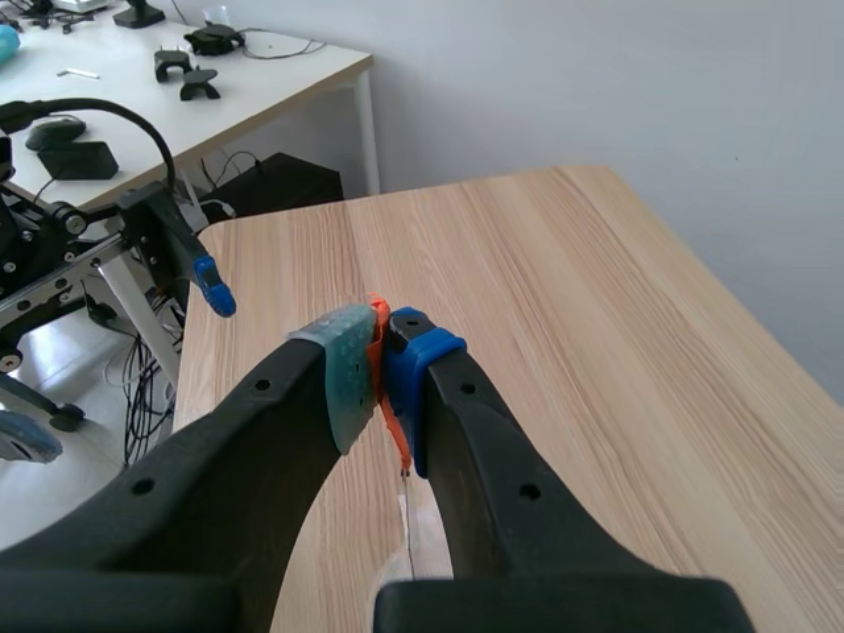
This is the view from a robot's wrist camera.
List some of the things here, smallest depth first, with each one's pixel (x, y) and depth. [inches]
black computer mouse: [60, 131]; 32.4 in
black plastic part: [195, 82]; 37.2 in
black plastic part: [165, 61]; 39.9 in
black plastic part: [214, 40]; 42.4 in
white desk: [103, 60]; 44.2 in
black box: [281, 181]; 47.2 in

